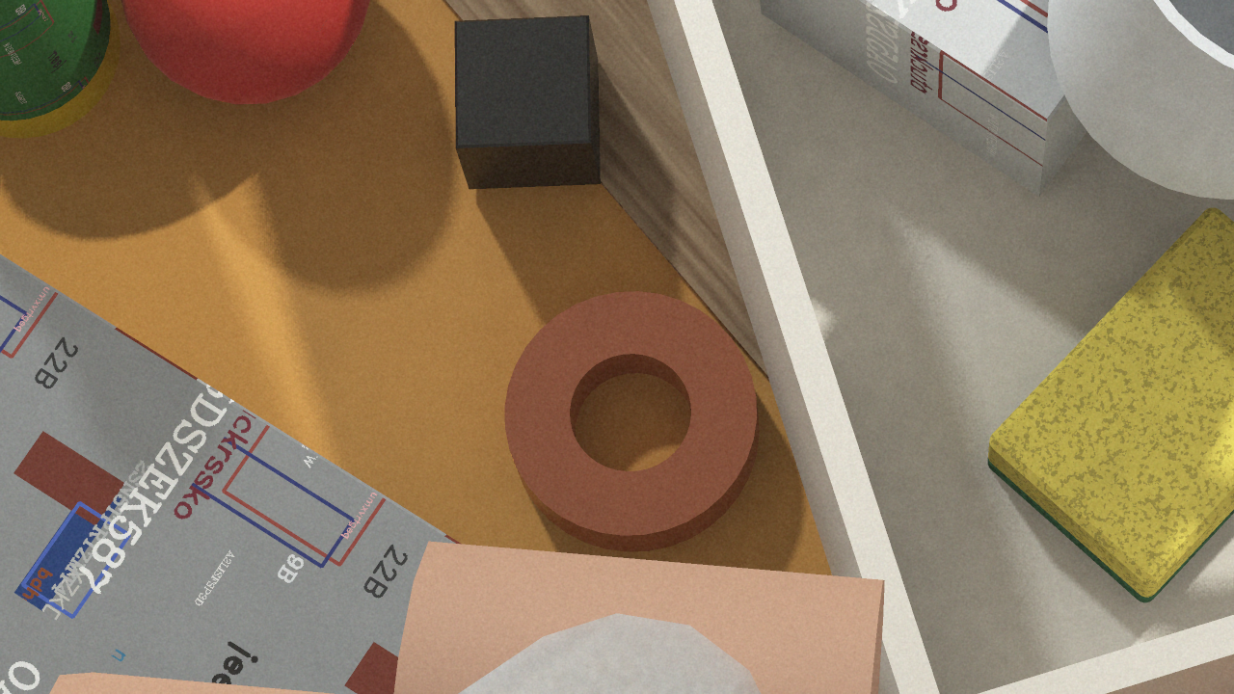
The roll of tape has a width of 0.066 m.
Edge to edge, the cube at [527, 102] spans 0.038 m.
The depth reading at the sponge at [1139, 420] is 1.027 m.
